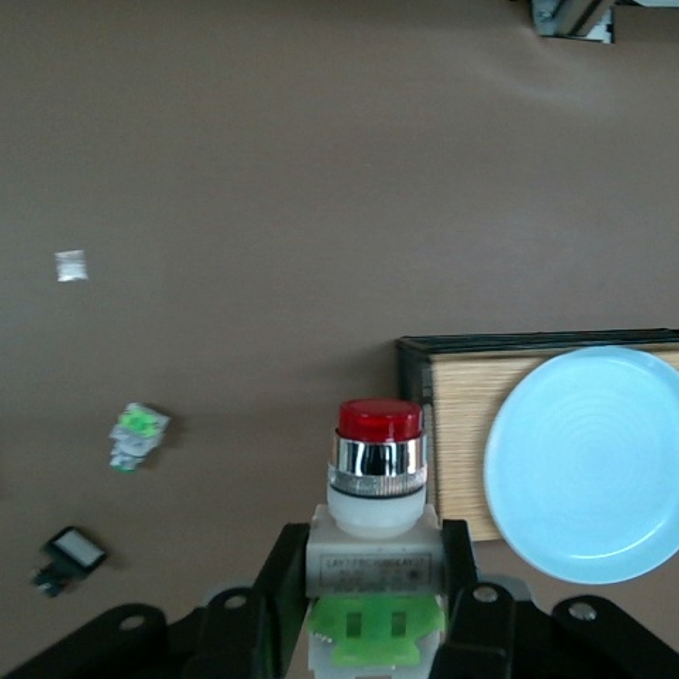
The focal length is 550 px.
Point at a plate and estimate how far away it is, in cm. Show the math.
Position in the image: (601, 451)
Edges: (600, 347), (600, 583)
Size in the image = 583 − 347 = 236 px
True size ≈ 18.1 cm
Distance from the camera = focal length × true size / size in the image = 550 × 18.1 / 236 = 42.2 cm
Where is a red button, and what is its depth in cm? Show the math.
Position in the image: (372, 420)
Edges: (338, 420), (420, 420)
Size in the image = 420 − 338 = 82 px
True size ≈ 2.3 cm
Distance from the camera = focal length × true size / size in the image = 550 × 2.3 / 82 = 15.4 cm
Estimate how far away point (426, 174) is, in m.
0.570
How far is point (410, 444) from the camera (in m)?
0.152
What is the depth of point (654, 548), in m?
0.430
